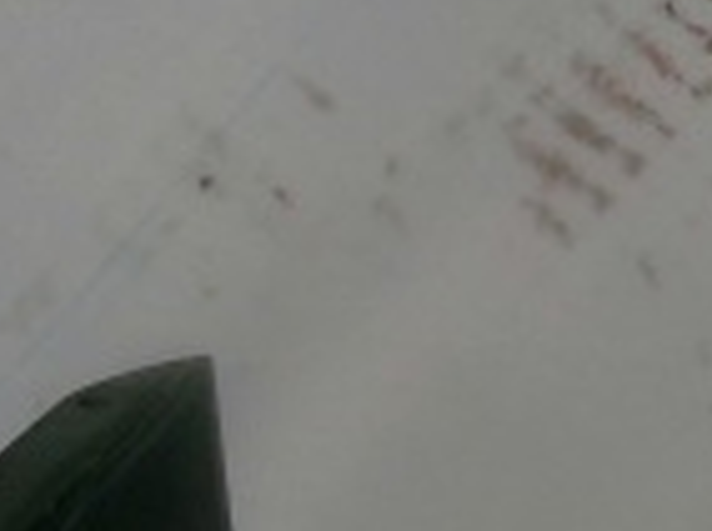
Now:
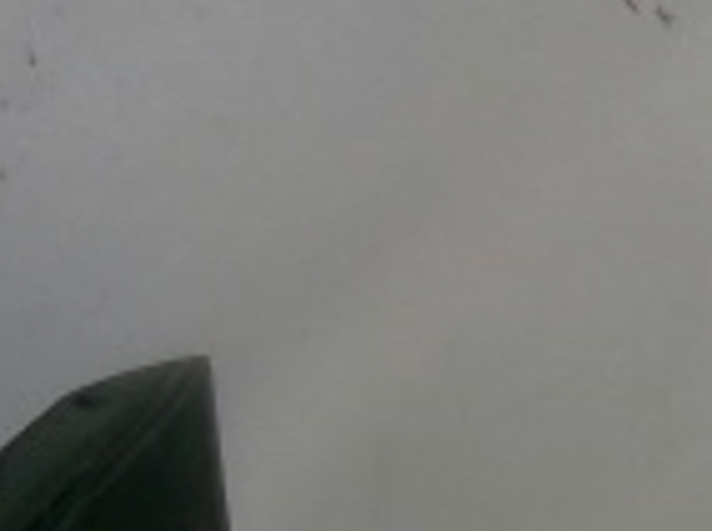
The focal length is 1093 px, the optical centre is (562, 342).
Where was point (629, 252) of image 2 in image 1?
out of view
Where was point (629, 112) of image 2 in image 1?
out of view
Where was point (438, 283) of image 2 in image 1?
out of view
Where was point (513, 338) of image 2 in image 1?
out of view
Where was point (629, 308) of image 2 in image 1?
out of view
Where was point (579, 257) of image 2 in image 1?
out of view
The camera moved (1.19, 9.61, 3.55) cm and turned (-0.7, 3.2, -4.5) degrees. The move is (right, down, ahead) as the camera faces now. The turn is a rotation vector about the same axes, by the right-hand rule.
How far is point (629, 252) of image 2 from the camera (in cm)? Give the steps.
Same point in image 1: out of view, so can't triangulate
Depth by eye ≈ 24.7 cm
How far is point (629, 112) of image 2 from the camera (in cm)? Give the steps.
Same point in image 1: out of view, so can't triangulate
Depth by eye ≈ 24.1 cm
